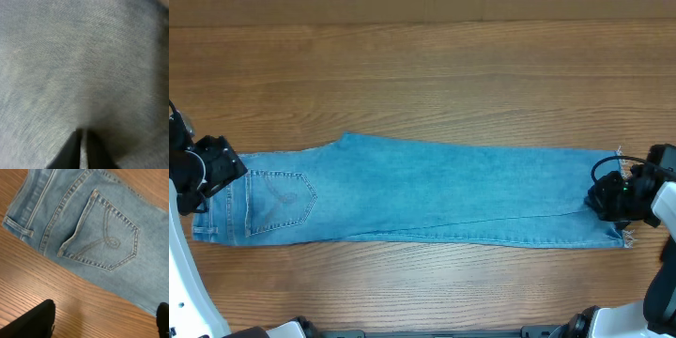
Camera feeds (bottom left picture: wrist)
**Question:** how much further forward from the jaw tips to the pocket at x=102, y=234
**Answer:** About 23.6 centimetres.

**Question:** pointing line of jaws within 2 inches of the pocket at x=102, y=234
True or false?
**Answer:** True.

